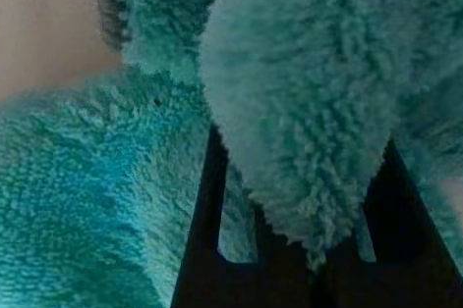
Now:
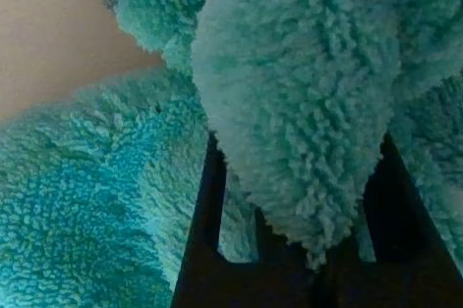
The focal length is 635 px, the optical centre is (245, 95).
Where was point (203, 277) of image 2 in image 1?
on the gripper
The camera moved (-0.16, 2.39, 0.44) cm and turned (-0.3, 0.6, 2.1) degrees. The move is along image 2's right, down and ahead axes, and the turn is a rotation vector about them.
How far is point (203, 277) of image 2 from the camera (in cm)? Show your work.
In image 1: it moves with the camera, so can't triangulate
Depth by eye ~ 7.7 cm
